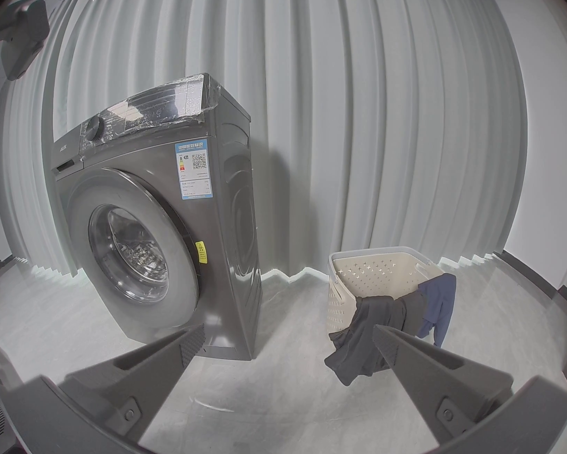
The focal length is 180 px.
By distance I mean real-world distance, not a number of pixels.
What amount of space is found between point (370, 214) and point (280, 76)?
0.787 m

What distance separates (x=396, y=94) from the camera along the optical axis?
2.324 ft

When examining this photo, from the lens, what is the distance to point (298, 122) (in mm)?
750

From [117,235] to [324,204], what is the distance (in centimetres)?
87.5

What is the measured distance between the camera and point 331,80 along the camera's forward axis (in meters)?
0.682

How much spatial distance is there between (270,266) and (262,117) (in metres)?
0.770

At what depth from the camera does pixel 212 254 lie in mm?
378

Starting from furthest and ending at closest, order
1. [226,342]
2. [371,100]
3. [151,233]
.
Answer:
[371,100]
[226,342]
[151,233]

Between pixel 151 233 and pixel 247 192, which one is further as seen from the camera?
pixel 247 192

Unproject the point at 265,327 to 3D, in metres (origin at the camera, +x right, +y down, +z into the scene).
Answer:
(-0.076, 0.432, 0.713)

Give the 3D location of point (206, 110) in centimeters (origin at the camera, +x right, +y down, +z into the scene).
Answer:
(-13.3, -20.6, 27.4)

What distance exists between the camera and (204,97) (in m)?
0.265

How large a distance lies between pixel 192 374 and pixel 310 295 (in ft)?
2.125

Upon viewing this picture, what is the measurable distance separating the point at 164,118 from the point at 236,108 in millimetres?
233

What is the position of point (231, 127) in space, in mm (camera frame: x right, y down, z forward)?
(-126, -243, 403)

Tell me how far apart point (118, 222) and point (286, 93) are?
0.804m

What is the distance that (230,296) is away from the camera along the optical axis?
1.388 ft

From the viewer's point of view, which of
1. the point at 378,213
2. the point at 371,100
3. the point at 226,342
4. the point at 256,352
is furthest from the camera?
the point at 378,213

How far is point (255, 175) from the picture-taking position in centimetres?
81.0

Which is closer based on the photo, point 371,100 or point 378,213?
point 371,100

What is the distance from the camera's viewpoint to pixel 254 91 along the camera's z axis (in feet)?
2.301

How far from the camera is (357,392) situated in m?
0.425
